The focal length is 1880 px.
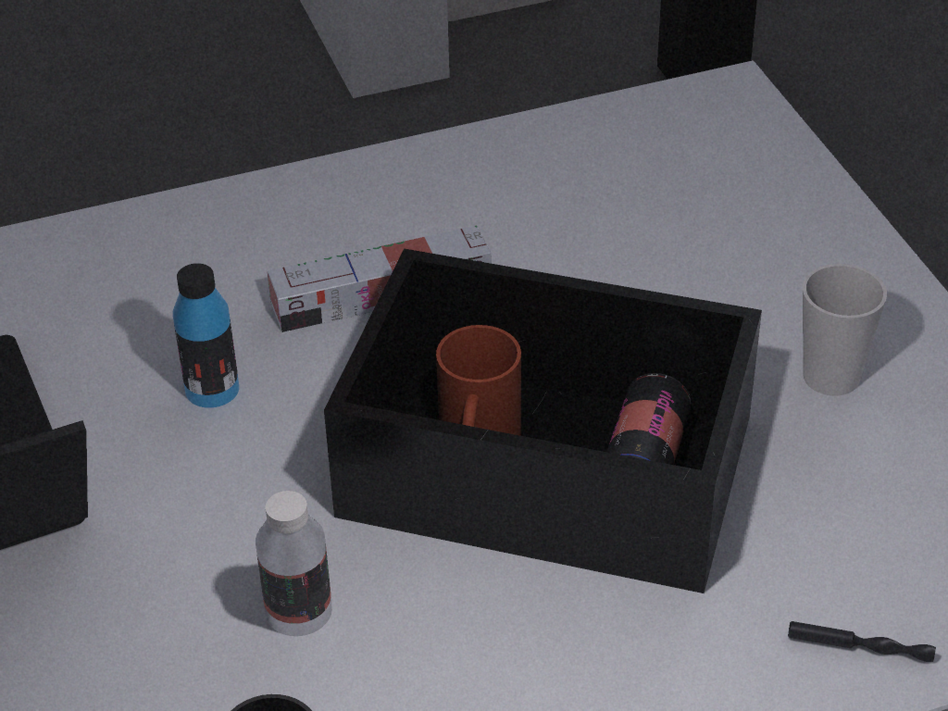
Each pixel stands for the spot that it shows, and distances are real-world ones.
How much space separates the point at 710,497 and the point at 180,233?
2.115ft

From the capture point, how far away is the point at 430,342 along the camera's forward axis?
161.5cm

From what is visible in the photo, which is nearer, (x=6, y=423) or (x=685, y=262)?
(x=6, y=423)

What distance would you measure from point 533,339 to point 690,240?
0.255 meters

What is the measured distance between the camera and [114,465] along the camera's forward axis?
155.6 centimetres

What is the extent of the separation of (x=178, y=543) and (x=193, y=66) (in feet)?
6.290

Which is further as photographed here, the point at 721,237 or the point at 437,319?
the point at 721,237

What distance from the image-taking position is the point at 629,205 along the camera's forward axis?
5.912 feet

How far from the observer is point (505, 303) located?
1.561m

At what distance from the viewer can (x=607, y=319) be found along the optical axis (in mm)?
1541

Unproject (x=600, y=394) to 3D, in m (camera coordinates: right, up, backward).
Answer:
(0.107, -0.033, -1.600)

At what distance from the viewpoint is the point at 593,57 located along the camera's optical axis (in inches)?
128.93

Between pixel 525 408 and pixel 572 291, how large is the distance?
0.121 metres

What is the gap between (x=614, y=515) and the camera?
1414mm

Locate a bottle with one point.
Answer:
(293,567)

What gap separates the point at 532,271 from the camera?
1.544 metres

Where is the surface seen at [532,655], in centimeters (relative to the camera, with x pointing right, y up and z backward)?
(4.4, -22.4, -140.3)

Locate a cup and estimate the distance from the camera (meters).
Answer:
(839, 325), 1.538 meters
